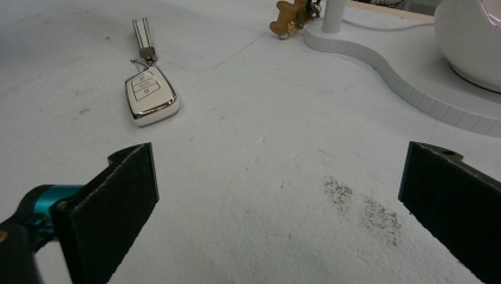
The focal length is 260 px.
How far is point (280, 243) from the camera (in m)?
0.15
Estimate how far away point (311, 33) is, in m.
0.28
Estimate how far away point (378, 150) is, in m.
0.19
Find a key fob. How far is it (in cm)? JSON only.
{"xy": [151, 97], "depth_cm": 21.3}
